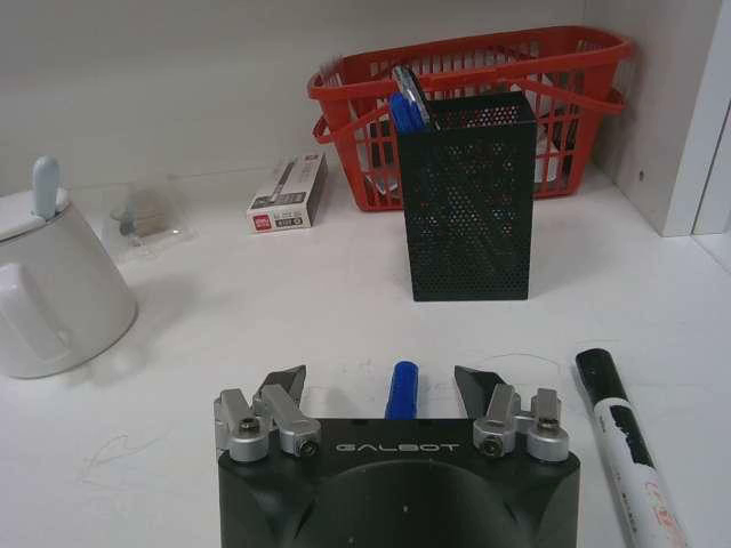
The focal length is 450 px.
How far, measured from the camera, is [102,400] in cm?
24.9

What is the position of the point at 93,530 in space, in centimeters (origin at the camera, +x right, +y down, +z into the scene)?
(-11.1, 10.5, 18.4)

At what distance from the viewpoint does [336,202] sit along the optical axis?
42.6 centimetres

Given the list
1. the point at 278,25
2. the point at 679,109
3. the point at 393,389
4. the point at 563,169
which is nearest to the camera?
the point at 393,389

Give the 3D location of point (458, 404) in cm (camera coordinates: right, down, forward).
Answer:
(4.6, 6.0, 21.1)

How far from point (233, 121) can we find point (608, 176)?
0.399 m

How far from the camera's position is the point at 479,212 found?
0.785ft

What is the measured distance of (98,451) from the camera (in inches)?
8.59

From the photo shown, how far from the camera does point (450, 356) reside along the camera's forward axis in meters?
0.237

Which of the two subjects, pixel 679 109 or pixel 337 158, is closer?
pixel 679 109

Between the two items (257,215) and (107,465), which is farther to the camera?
(257,215)

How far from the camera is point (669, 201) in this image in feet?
0.944

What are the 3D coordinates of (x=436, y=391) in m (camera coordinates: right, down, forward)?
(0.037, 0.056, 0.220)

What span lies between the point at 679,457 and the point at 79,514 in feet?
0.816

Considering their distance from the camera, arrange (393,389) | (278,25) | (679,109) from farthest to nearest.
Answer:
(278,25)
(679,109)
(393,389)

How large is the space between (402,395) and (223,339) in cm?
13.0

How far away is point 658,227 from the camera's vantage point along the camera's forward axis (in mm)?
304

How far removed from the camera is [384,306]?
0.926 feet

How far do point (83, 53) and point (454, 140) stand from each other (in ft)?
1.602

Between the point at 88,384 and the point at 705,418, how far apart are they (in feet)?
1.030

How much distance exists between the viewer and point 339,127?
1.140ft

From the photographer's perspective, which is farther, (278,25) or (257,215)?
(278,25)

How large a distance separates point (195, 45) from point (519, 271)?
0.428m
